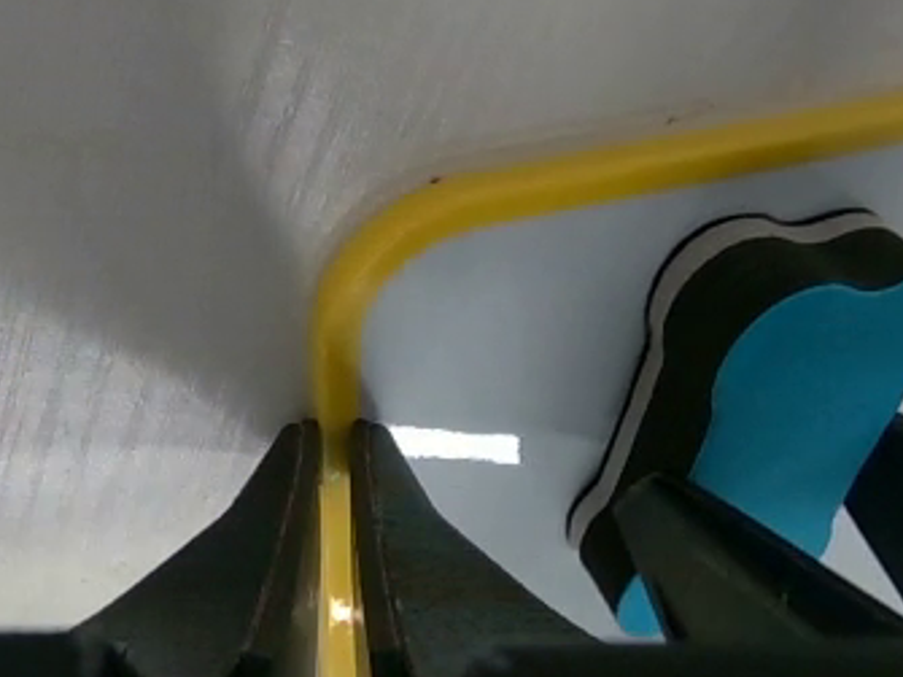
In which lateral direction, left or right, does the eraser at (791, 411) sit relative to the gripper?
Right
